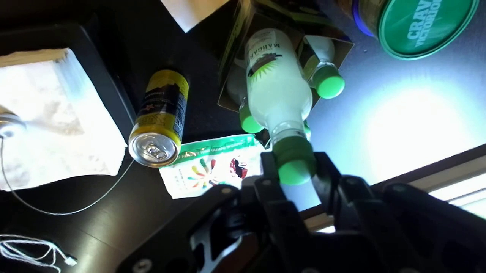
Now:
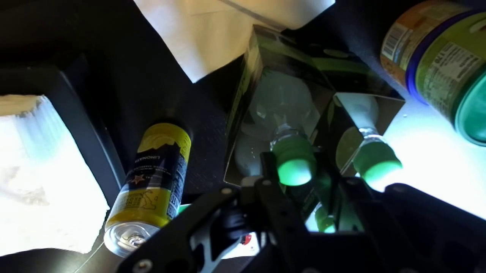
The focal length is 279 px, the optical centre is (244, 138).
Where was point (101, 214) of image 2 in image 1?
[122, 149]
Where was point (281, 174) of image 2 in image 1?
moved
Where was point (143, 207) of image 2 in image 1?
[155, 123]
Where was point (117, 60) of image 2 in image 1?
[122, 17]
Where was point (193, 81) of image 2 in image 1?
[186, 31]
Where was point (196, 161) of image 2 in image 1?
[194, 104]
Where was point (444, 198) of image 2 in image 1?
[408, 126]
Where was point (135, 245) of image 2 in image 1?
[152, 155]
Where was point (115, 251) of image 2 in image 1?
[137, 160]
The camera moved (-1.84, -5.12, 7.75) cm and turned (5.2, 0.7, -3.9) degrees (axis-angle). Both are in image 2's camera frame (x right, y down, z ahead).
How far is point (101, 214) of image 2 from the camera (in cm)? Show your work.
Match in image 1: (122, 149)
Lens distortion: small
Corrected for the turn = (122, 149) rotated by (-5.2, -0.7, 3.9) degrees = (116, 166)
Shift in y = 166 - 214 = -48 px
Pixels from centre = 166 - 138 = 28 px
Depth = (focal length × move down - pixels from centre × move ahead) / shift = (279 × (-5.12) - 28 × 7.75) / (-48) = (-1428.48 - 217) / (-48) = -1645.48 / (-48) = 34.3 cm
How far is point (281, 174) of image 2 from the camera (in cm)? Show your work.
Match in image 1: it moved, so can't triangulate
Estimated depth ≈ 15.6 cm
